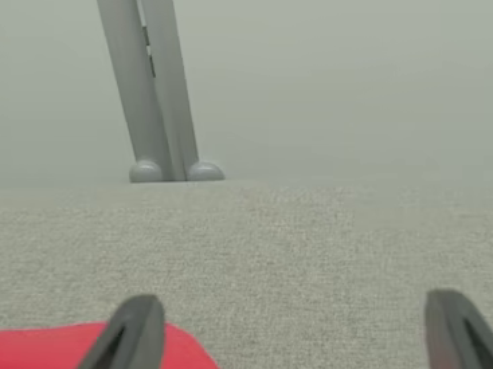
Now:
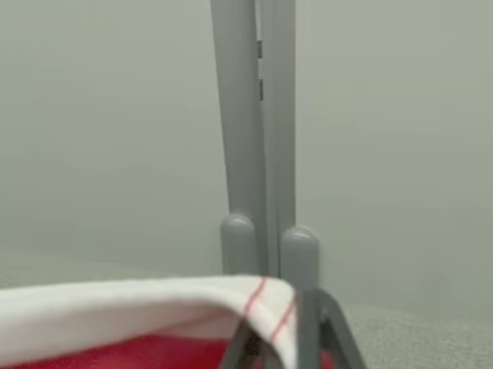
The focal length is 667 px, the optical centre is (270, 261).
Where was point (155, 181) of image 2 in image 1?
[60, 144]
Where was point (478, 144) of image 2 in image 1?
[345, 55]
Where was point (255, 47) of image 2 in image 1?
out of view
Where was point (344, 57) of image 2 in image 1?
out of view
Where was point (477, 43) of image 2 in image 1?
out of view
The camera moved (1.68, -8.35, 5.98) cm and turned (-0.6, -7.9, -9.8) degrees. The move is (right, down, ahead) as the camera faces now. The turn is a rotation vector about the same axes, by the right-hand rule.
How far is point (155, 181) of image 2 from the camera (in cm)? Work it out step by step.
Same point in image 1: (60, 144)
Lens distortion: small
Without the rotation = (60, 144) rotated by (0.6, 7.9, 9.8) degrees = (179, 115)
Disparity in y = 115 - 181 = -66 px
Pixels from centre = 115 - 261 = -146 px
Depth = (focal length · move down - pixels from centre · move ahead) / disparity = (667 · (-8.35) - (-146) · 5.98) / (-66) = (-5569.45 - (-873.08)) / (-66) = -4696.37 / (-66) = 71.2 cm
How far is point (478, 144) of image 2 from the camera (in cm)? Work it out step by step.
Same point in image 1: (345, 55)
Lens distortion: small
Without the rotation = (345, 55) rotated by (0.6, 7.9, 9.8) degrees = (476, 66)
Disparity in y = 66 - 144 = -78 px
Pixels from centre = 66 - 261 = -195 px
Depth = (focal length · move down - pixels from centre · move ahead) / disparity = (667 · (-8.35) - (-195) · 5.98) / (-78) = (-5569.45 - (-1166.1)) / (-78) = -4403.35 / (-78) = 56.5 cm
